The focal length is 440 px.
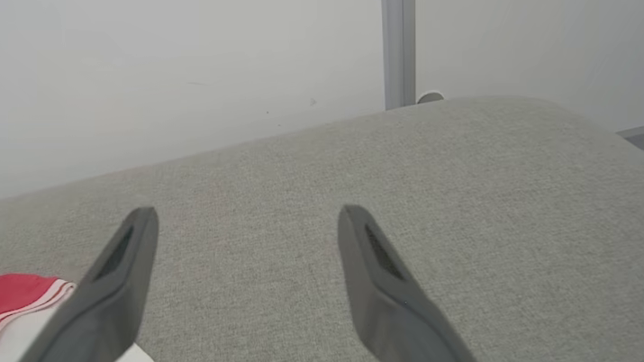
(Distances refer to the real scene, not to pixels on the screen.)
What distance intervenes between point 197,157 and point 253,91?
187 millimetres

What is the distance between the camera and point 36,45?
478 mm

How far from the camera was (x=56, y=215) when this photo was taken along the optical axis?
0.38 meters

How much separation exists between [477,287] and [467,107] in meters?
0.25

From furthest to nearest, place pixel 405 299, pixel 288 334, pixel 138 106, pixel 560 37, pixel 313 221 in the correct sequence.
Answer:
pixel 560 37 → pixel 138 106 → pixel 313 221 → pixel 288 334 → pixel 405 299

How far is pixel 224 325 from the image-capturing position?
0.887 ft

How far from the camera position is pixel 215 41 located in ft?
1.79

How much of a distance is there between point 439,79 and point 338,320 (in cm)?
55.3

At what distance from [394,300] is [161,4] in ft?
1.71

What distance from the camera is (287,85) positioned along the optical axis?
0.61 m

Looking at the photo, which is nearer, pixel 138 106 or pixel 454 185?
pixel 454 185

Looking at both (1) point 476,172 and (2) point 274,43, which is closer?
(1) point 476,172

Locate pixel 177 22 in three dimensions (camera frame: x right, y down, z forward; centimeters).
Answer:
(-17.6, -19.6, 51.9)

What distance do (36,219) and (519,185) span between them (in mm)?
406

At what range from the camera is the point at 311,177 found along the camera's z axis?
1.280 ft

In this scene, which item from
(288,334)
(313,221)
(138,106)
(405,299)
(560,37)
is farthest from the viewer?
(560,37)

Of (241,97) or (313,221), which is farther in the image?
(241,97)

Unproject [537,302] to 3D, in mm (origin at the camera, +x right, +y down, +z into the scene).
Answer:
(116, 66, 278)

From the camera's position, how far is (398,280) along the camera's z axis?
87 mm

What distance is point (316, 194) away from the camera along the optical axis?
368 mm

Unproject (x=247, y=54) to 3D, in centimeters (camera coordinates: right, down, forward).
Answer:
(-9.6, -16.5, 56.9)

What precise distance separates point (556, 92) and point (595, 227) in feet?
1.86

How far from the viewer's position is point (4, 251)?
0.34m
